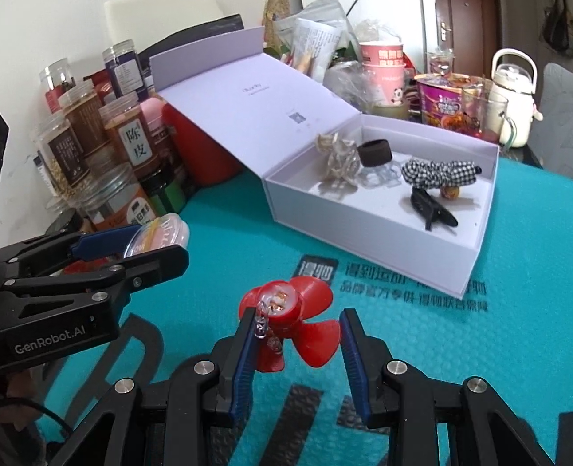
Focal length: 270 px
(1) Which one is closer to the lens, the surface at [221, 100] or the surface at [444, 343], in this image? Reply in plain English.
Solution: Pretty sure it's the surface at [444, 343].
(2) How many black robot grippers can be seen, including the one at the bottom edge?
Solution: Two
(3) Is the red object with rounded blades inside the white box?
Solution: No, it is between the fingers of the gripper at the bottom.
(4) Is the surface at [485, 47] farther from the camera than the small red fan at [293, 322], or is it the other way around? Reply in plain English.
Solution: I'd go with the surface at [485, 47].
(5) Work out whether the surface at [98, 352] or the surface at [484, 316] is the more distant one. Reply in plain English.
Solution: It would be the surface at [98, 352].
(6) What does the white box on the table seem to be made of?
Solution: Cardboard
